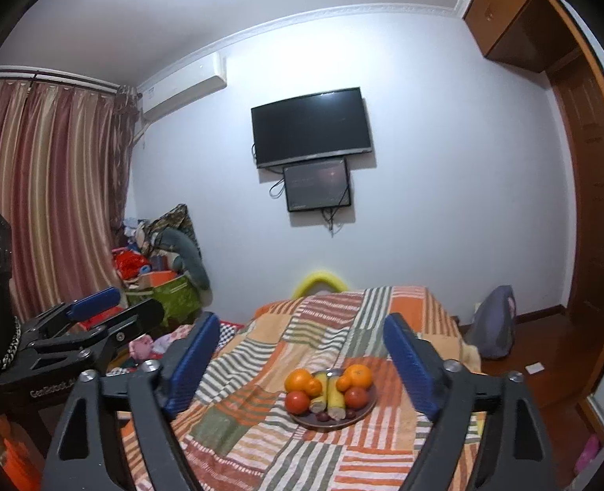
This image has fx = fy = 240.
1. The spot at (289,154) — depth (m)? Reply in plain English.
The camera is 1.44 metres from the spot at (289,154).
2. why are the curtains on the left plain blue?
they aren't plain blue, they're striped in reddish and tan tones.
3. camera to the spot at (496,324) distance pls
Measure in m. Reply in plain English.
Approximately 1.06 metres.
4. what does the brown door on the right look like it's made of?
wood
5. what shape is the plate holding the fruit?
it's round.
